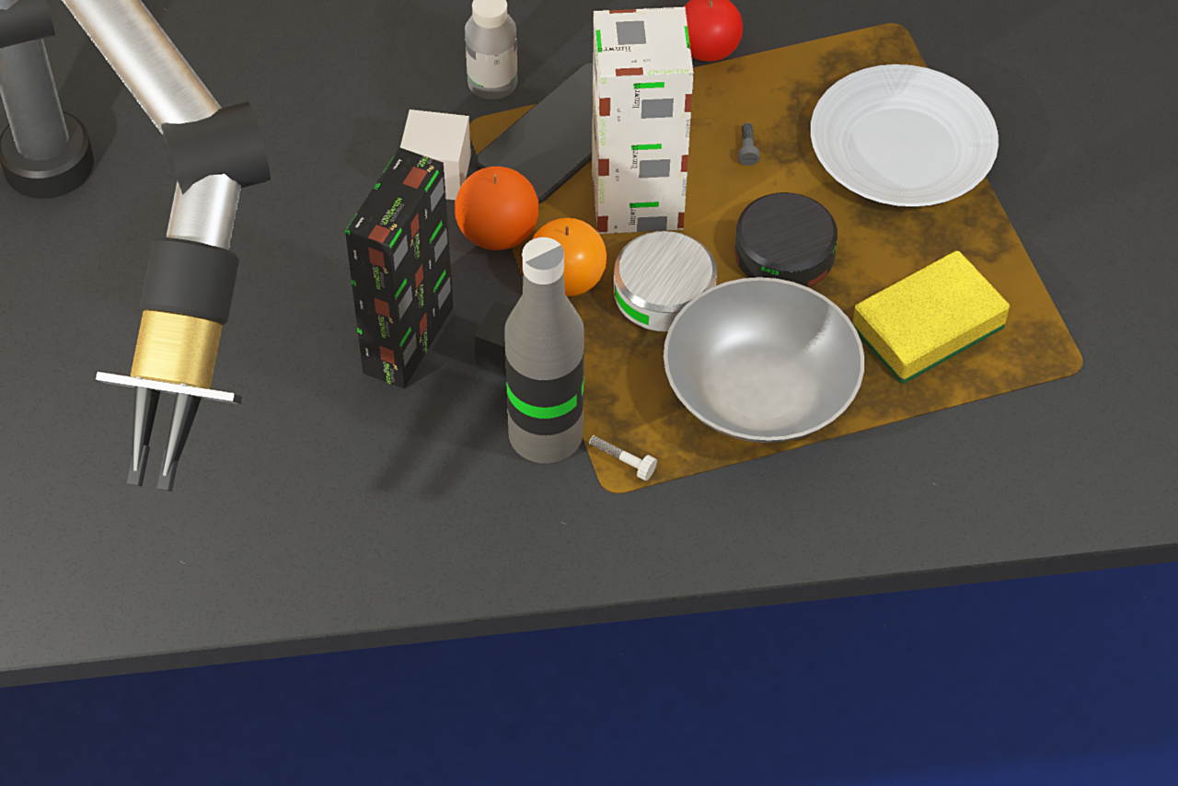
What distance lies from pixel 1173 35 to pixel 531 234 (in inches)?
24.79

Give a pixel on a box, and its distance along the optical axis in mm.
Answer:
[400, 267], 1796 mm

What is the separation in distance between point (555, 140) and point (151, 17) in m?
0.461

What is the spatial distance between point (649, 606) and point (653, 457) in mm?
124

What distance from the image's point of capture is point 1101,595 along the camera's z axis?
2568 mm

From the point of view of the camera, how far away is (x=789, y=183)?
203.5 centimetres

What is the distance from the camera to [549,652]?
2.524 metres

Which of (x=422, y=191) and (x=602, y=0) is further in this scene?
(x=602, y=0)

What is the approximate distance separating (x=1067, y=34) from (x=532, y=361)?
27.01 inches

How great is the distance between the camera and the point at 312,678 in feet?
8.214

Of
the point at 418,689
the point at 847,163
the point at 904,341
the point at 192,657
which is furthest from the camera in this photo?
the point at 418,689

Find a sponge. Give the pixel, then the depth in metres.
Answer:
(929,317), 1.914 metres

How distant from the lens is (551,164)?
6.676ft

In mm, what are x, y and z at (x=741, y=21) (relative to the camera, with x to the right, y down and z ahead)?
(136, -332, 2093)

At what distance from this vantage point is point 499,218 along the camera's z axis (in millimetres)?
1942

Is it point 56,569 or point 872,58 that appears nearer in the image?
point 56,569

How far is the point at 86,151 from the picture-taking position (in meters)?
2.012

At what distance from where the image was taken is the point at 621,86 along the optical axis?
6.073ft

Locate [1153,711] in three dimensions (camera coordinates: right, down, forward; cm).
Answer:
(59.9, 33.8, 248.8)
